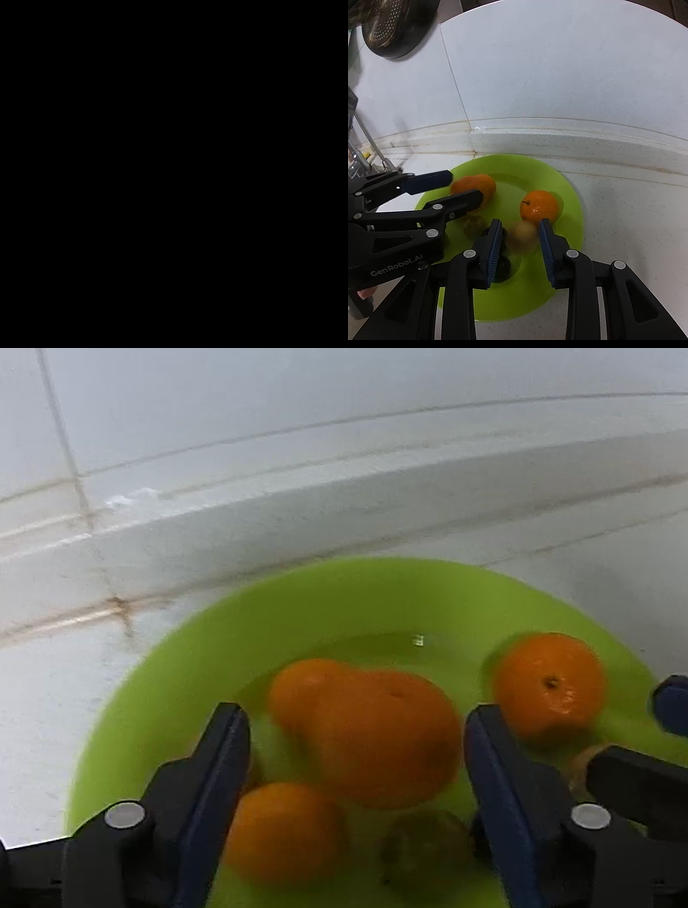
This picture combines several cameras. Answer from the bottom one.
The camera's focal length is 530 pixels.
- Out of the spot at pixel (113, 681) and the large orange at (381, 737), which one is the farther away?
- the spot at pixel (113, 681)
- What depth would a depth sensor at the camera report for the lime green plate at (629, 667)?
- around 7.3 in
- the depth at the spot at pixel (372, 743)?
- around 5.3 in
- Range to the spot at pixel (626, 572)?
- around 9.7 in
- Along the camera's viewing axis, how much farther is the spot at pixel (344, 853) than the spot at pixel (602, 784)?
- around 1.1 in
